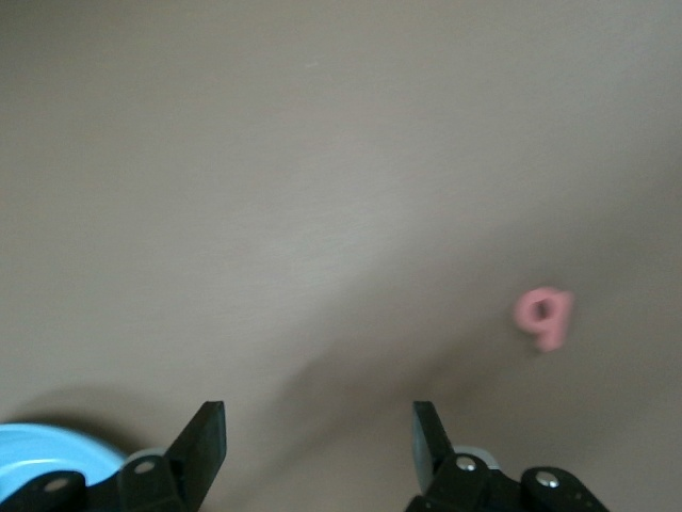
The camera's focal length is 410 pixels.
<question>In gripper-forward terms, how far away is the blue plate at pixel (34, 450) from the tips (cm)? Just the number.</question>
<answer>7.0</answer>
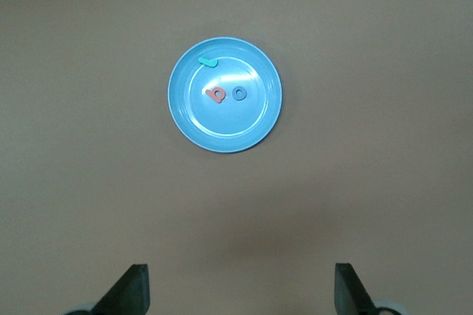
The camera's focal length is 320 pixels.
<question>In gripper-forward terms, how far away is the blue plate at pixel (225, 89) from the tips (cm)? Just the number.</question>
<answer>41.3</answer>
